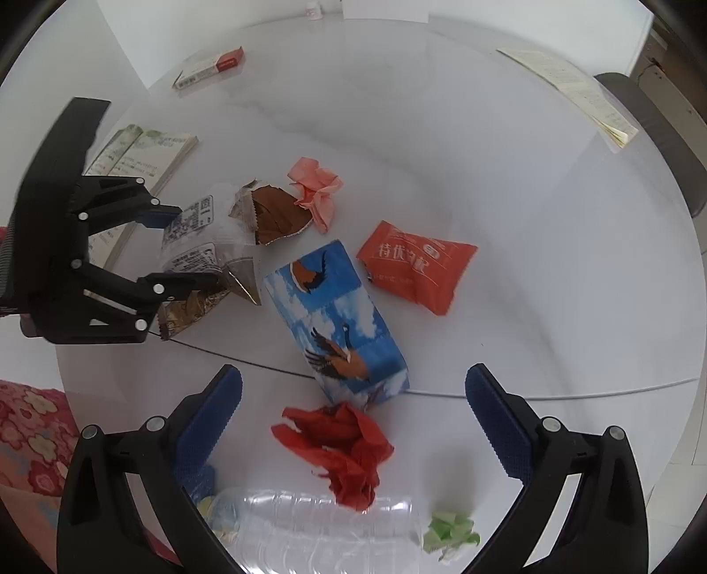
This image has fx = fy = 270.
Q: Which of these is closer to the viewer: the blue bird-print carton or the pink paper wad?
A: The blue bird-print carton.
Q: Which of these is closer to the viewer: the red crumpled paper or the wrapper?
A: The red crumpled paper.
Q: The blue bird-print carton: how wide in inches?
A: 1.9 in.
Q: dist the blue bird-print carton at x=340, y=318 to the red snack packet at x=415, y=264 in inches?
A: 2.2 in.
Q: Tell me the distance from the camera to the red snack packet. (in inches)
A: 6.4 in.
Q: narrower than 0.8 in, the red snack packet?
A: No.
